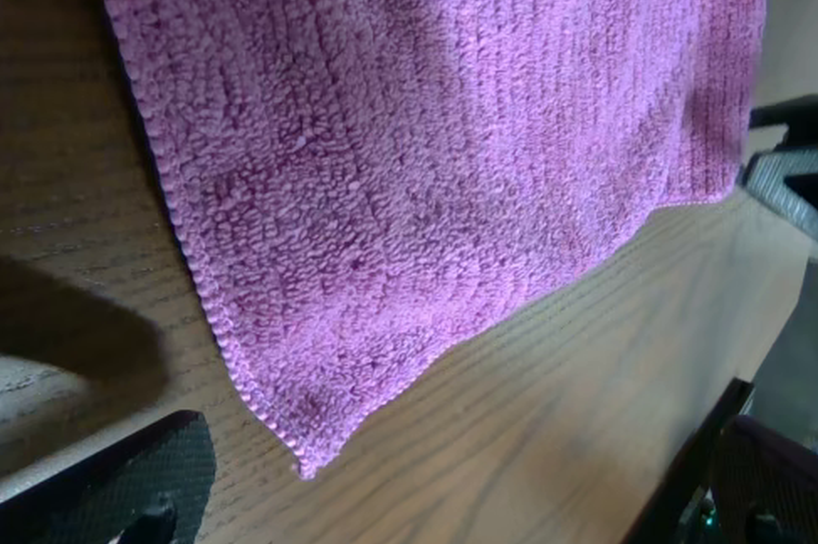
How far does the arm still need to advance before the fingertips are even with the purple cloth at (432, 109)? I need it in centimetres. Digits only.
6.5
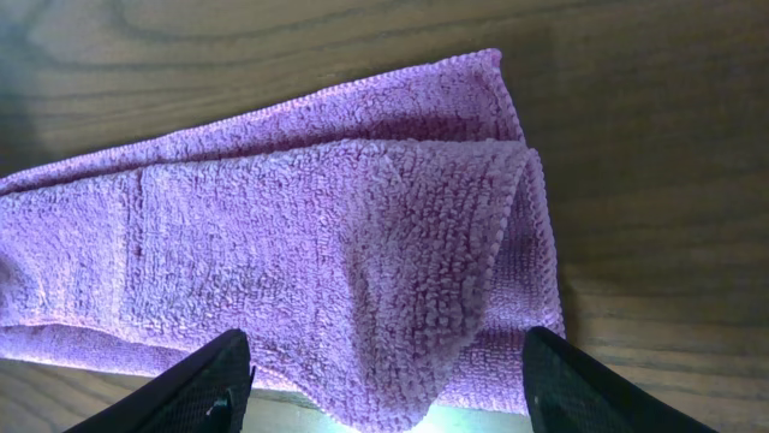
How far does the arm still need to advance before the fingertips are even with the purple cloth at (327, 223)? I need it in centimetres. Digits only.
4.1
